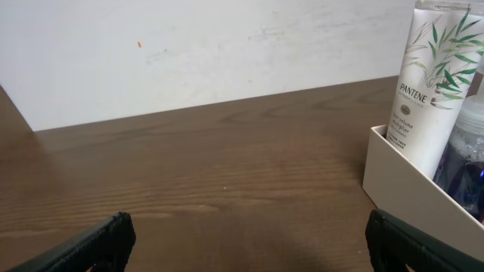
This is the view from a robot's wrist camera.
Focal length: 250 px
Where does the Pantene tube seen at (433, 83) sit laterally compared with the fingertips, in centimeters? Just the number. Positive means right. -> +15.1
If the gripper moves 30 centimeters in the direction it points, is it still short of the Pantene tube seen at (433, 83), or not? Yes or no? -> No.
